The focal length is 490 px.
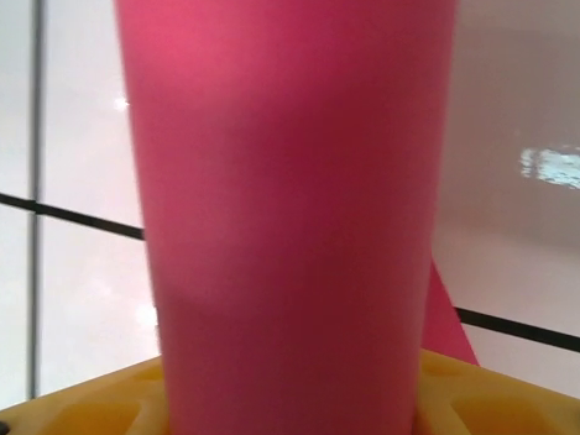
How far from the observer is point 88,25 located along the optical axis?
0.145 metres

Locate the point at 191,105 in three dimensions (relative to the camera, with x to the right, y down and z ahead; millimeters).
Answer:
(-10, -12, 51)

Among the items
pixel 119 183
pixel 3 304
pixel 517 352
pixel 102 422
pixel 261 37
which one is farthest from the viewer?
pixel 3 304

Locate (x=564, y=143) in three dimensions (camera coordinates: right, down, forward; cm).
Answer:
(6.4, -1.7, 11.3)

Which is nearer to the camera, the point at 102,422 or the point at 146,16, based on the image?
the point at 146,16

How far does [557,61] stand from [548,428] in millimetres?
82

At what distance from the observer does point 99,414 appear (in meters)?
0.072

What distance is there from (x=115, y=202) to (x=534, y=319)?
12.5 centimetres

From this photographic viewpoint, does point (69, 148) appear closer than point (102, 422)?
No

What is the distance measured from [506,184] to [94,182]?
0.401ft

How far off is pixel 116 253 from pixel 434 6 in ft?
0.446

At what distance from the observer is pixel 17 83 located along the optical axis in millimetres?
158

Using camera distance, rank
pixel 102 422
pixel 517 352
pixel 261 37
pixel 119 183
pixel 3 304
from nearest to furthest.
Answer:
pixel 261 37
pixel 102 422
pixel 517 352
pixel 119 183
pixel 3 304

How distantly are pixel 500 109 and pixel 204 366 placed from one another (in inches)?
3.63

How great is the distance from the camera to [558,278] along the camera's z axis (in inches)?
4.72

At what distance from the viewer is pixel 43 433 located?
6.4 cm

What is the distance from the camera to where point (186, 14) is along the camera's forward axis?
4.7cm

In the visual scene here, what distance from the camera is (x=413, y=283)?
62 mm

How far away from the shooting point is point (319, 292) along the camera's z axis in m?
0.057

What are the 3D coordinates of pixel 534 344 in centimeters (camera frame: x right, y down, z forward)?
(6.2, 3.2, 12.5)

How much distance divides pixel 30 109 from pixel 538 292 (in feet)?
0.530

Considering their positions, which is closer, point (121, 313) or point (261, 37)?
point (261, 37)

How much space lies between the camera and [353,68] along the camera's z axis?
0.049m
